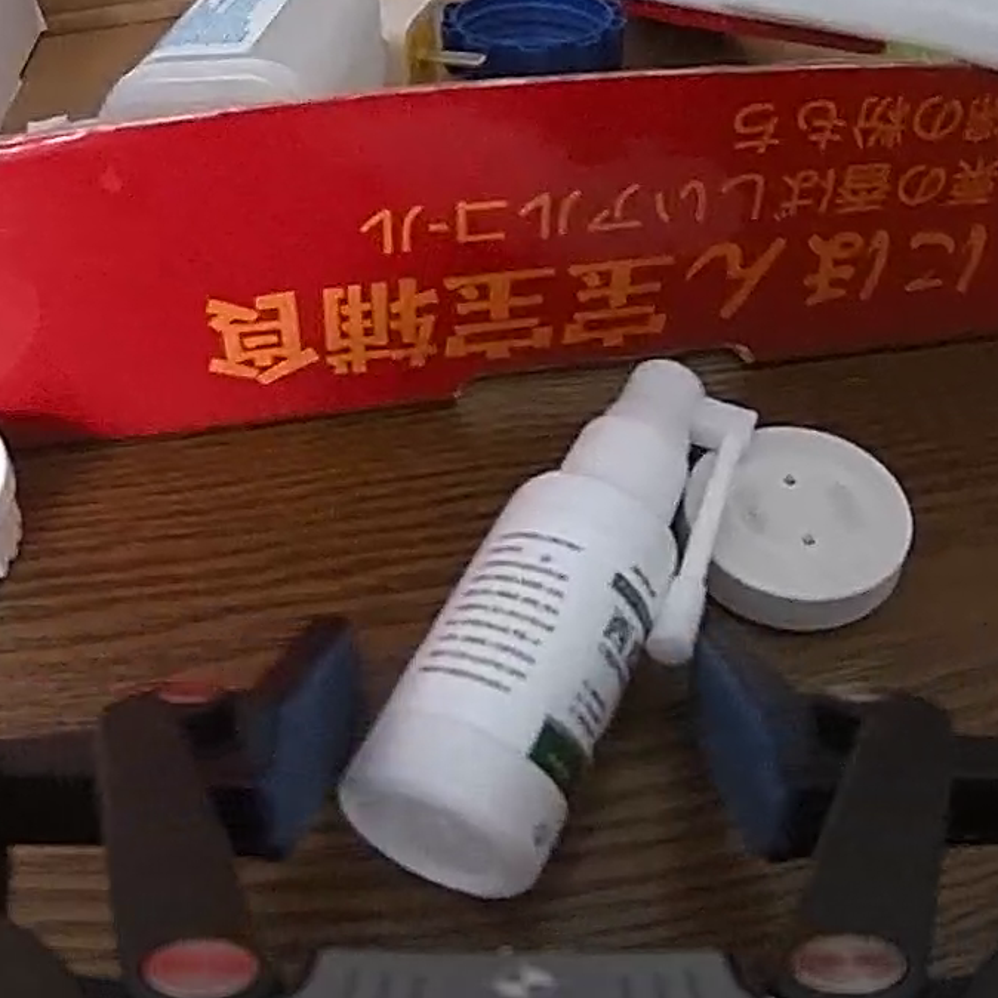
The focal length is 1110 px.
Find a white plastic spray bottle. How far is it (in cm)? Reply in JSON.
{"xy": [459, 782], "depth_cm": 12.7}
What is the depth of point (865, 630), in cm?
17.6
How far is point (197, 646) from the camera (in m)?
0.17
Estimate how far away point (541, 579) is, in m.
0.15
